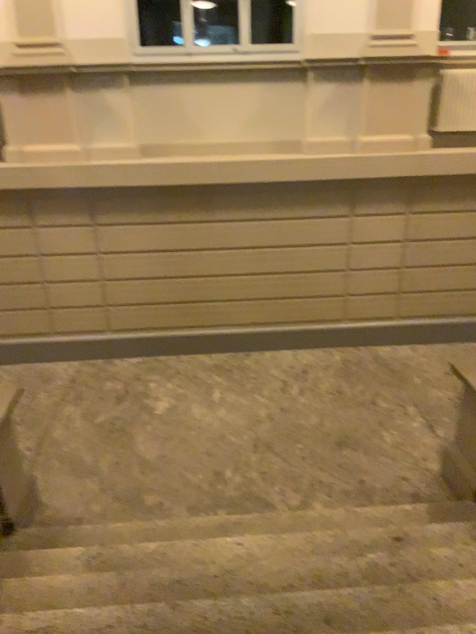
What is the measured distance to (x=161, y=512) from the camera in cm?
376

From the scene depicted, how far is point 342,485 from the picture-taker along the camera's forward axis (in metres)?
4.05

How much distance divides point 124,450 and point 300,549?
6.61ft

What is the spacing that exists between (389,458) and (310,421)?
2.70ft

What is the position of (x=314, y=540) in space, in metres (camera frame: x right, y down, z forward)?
(0.48, 1.41, 3.22)

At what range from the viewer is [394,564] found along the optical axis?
9.37 feet

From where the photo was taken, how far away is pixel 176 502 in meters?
3.89

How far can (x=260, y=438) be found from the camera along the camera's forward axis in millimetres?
4695

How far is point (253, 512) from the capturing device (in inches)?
146

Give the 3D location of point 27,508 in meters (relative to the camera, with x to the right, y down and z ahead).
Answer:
(-1.46, 1.38, 3.65)

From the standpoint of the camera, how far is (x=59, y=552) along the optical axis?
3.19 metres

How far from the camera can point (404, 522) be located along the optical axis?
3.48 m

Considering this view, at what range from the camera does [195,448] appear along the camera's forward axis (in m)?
4.57

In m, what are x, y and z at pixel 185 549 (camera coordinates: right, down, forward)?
(-0.31, 1.47, 3.21)
